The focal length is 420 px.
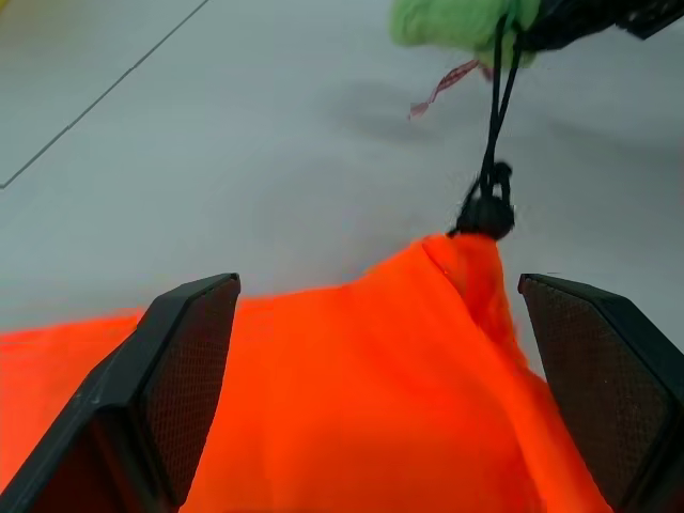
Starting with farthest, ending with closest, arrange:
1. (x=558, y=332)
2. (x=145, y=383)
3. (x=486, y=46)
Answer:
1. (x=486, y=46)
2. (x=558, y=332)
3. (x=145, y=383)

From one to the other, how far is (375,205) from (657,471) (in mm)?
159

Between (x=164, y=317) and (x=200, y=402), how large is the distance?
0.057 ft

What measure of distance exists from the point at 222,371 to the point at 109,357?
29 mm

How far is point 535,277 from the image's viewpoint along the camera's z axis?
0.102 meters

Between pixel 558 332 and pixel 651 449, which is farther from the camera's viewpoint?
pixel 558 332

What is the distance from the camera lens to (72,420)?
0.181 ft

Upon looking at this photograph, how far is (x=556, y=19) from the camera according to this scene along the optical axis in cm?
15.8

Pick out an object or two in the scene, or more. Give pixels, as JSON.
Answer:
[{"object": "pouch", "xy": [374, 418]}]

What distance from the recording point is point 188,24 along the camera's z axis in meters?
0.304

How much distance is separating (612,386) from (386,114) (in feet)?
0.673

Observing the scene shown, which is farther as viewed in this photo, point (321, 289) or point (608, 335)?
point (321, 289)

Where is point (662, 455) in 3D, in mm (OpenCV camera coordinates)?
(46, 29, 61)

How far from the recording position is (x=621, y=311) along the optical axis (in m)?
0.074

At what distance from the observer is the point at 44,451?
5.3cm

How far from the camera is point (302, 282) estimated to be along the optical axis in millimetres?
178

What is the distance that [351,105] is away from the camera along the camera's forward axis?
0.250 meters

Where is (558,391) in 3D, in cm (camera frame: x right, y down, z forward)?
(4.5, 2.8, 8.7)
